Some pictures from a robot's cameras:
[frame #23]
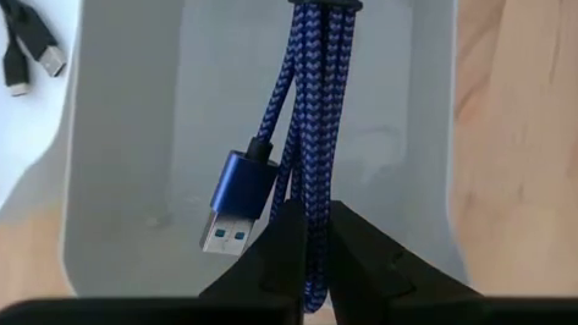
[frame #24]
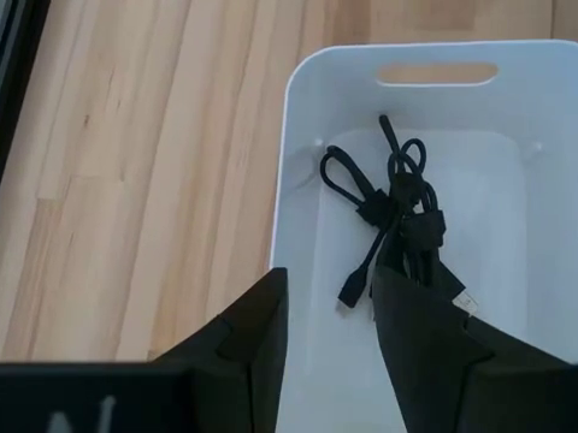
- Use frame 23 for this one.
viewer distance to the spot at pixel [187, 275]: 183 mm
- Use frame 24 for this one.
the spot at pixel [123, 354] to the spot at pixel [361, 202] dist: 187 mm
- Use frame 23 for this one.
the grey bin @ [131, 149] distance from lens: 174 mm
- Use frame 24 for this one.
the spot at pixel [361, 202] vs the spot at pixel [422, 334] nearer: the spot at pixel [422, 334]
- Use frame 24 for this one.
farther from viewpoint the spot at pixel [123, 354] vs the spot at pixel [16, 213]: the spot at pixel [16, 213]
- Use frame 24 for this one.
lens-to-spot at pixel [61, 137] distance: 306 mm
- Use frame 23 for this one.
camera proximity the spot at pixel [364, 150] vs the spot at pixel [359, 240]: the spot at pixel [359, 240]
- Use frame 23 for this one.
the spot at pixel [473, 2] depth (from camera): 208 mm
